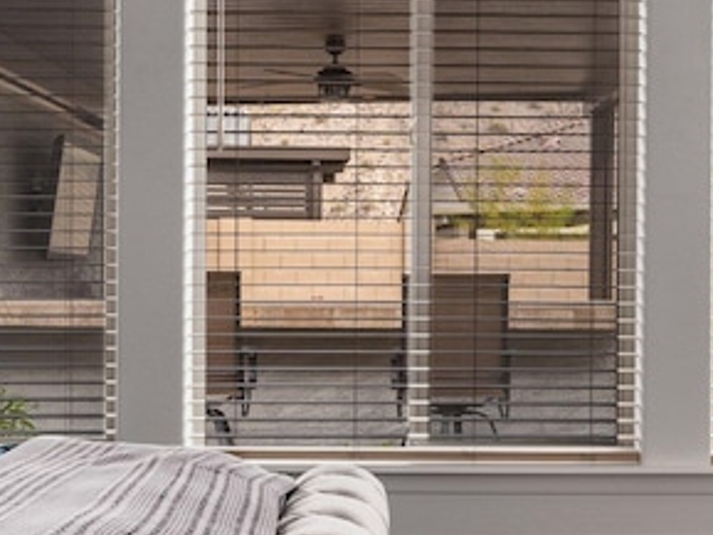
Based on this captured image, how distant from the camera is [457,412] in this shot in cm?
331

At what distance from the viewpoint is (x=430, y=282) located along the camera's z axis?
331cm

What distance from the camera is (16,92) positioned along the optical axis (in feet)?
10.9

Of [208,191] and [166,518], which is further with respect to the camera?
[208,191]

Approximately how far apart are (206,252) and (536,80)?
1.02 metres

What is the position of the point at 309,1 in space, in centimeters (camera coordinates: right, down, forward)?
(-13, -72, 327)

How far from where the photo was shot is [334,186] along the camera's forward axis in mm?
3331

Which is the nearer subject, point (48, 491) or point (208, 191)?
point (48, 491)

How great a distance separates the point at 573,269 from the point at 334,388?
73 cm

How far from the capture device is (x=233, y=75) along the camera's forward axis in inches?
130

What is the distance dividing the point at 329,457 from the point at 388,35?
1163 mm

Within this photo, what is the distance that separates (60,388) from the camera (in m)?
3.35

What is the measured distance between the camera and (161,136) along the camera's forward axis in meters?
3.26

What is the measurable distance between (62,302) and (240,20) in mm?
904

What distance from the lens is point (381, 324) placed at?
3.34m

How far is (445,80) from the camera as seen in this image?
3297mm

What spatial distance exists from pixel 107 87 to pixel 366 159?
2.38 feet

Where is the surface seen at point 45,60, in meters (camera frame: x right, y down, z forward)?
(-0.84, -0.56, 3.30)

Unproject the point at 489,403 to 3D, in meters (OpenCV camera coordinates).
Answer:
(0.37, 0.37, 3.30)

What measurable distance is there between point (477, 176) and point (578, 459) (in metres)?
0.82
